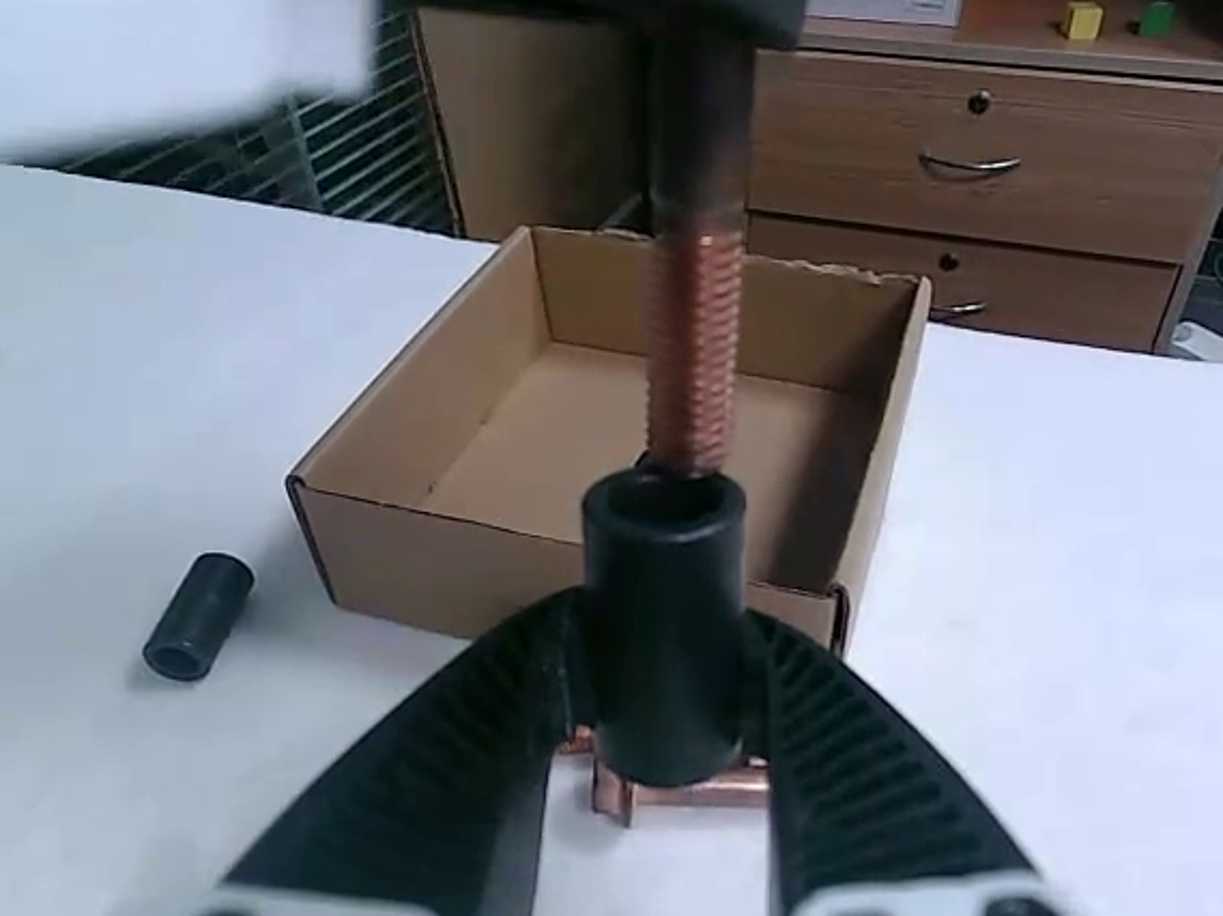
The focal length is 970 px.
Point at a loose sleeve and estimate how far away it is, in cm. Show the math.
Pixel: (198, 611)
Edge pixels: (164, 679), (234, 558)
Size in the image = √((234 − 164)² + (679 − 558)²) = 140 px
True size ≈ 3.9 cm
Depth = focal length × true size / size in the image = 970 × 3.9 / 140 = 27.0 cm
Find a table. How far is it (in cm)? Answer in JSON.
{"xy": [1127, 611], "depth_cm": 29.8}
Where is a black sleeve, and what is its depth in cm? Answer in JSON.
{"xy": [667, 581], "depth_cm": 11.6}
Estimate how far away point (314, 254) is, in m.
0.476
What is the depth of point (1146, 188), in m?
1.155
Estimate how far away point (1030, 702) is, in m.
0.271
